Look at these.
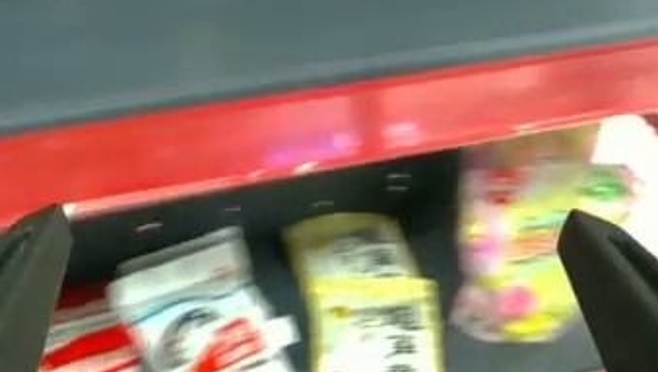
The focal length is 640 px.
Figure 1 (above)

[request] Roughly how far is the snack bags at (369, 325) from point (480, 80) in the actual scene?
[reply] around 0.399 m
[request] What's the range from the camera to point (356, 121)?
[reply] around 0.324 m
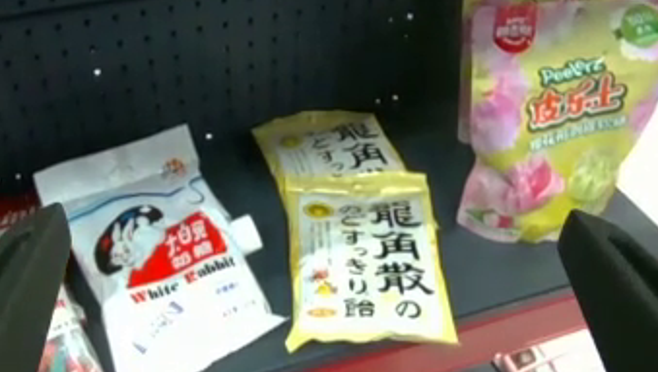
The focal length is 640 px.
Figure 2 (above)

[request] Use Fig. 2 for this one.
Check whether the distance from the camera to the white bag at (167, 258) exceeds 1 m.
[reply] no
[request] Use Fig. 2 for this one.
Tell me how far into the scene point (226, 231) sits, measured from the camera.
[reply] around 0.524 m
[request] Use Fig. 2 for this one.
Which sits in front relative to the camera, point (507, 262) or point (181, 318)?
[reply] point (181, 318)
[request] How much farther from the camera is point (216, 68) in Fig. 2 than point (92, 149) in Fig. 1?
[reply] 0.336 m
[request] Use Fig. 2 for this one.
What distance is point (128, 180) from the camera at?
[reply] around 0.542 m
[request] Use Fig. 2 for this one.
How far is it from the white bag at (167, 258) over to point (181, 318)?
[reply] around 0.053 m
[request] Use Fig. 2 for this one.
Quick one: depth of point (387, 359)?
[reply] around 0.488 m
